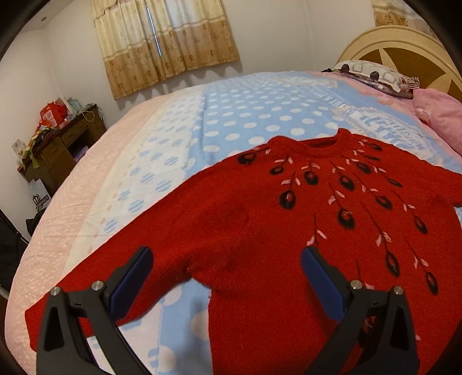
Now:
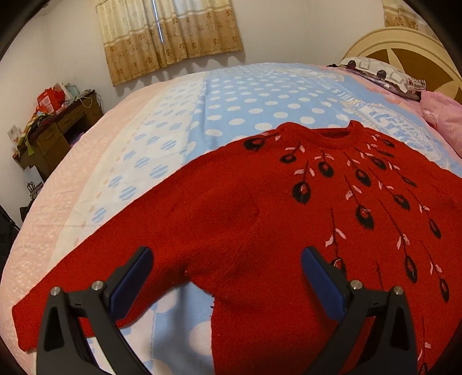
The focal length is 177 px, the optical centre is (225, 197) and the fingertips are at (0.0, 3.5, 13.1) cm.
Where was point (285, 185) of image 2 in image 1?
[273, 195]
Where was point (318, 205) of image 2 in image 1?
[302, 210]
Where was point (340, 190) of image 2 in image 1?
[323, 196]
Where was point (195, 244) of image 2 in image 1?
[195, 246]
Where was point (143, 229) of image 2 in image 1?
[151, 236]
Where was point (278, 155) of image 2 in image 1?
[268, 167]
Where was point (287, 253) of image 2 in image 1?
[273, 251]
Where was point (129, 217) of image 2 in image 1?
[139, 227]
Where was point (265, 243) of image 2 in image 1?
[254, 244]
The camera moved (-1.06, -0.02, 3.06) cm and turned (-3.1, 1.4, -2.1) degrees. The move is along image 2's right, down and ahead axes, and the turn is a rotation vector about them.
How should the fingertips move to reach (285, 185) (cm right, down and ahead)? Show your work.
Same point in image 1: (273, 195)
Lens distortion: too large to triangulate
Depth ≈ 18.2 cm
Right of the camera ≈ 6.4 cm
Down from the camera ≈ -1.2 cm
Offset = (right, down, depth) - fingertips = (6.4, -1.2, 18.2) - (0.0, 3.5, 13.1) = (6.4, -4.7, 5.1) cm
Between the fingers? no
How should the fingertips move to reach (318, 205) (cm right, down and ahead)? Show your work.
Same point in image 1: (302, 210)
Lens distortion: too large to triangulate
Depth ≈ 15.8 cm
Right of the camera ≈ 9.1 cm
Down from the camera ≈ 0.8 cm
Offset = (right, down, depth) - fingertips = (9.1, 0.8, 15.8) - (0.0, 3.5, 13.1) = (9.1, -2.7, 2.7) cm
Between the fingers? no
